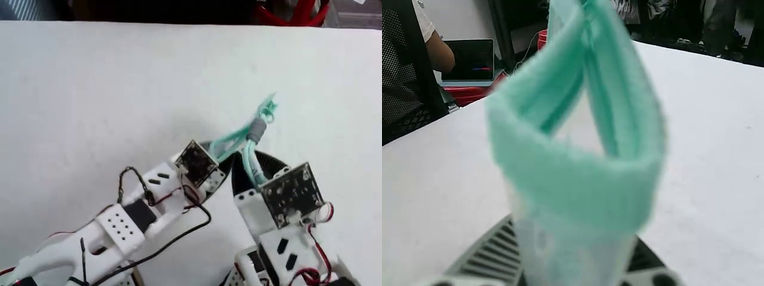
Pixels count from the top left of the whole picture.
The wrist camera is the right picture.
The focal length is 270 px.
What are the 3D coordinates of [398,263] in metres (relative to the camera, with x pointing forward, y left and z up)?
(0.246, 0.160, -0.109)

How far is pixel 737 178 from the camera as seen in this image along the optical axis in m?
0.306

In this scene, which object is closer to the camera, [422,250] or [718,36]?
[422,250]

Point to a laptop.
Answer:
(470, 59)

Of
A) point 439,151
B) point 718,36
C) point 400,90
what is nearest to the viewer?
point 439,151

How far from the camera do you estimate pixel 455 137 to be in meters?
0.376

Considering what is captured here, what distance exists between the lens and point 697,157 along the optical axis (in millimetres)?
333

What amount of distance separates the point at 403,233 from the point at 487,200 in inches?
3.35

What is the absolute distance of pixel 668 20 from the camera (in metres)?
1.592

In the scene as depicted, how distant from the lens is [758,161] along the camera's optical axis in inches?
12.71

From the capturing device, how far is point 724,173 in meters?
0.312

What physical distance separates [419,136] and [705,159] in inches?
15.29

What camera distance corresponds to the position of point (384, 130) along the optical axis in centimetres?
53.9

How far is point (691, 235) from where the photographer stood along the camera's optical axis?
0.255 meters

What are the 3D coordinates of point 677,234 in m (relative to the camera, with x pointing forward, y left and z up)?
(0.256, -0.099, -0.085)

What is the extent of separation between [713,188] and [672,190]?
0.046 metres

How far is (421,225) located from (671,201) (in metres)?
0.258

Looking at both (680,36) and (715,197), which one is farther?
(680,36)

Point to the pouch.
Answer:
(573, 184)
